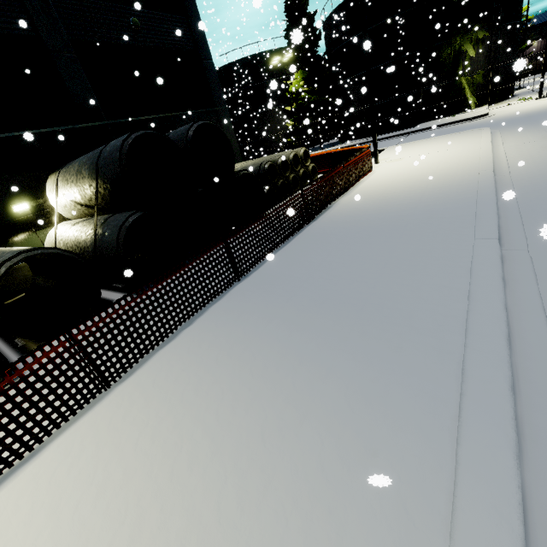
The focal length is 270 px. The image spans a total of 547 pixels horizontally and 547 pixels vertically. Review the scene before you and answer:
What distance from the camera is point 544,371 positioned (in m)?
2.70

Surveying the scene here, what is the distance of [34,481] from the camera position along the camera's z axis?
288cm

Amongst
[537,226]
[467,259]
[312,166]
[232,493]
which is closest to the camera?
[232,493]

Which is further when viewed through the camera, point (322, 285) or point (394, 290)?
point (322, 285)

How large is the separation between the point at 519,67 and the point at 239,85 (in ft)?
124

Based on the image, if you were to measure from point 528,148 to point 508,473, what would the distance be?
12942mm

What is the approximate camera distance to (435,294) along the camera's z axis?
384cm

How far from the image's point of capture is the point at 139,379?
3.91 m

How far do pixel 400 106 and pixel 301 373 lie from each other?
31993 millimetres

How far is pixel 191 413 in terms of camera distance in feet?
10.3

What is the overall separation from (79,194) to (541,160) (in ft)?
47.1

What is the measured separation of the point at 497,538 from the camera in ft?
5.46

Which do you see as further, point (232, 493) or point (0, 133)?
point (0, 133)

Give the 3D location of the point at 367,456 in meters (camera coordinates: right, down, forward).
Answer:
(0.78, 1.52, 2.27)

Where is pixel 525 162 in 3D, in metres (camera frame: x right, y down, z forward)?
(8.12, -3.57, 8.82)

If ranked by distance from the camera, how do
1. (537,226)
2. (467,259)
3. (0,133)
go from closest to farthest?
(467,259)
(537,226)
(0,133)

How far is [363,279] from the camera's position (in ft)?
15.4

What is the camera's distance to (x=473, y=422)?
7.41 feet

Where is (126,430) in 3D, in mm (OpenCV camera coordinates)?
(-1702, 1811, 3158)

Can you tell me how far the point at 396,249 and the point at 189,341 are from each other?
416 cm

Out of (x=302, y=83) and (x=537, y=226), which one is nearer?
(x=537, y=226)

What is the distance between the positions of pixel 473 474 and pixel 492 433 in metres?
0.39

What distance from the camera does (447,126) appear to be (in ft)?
70.7
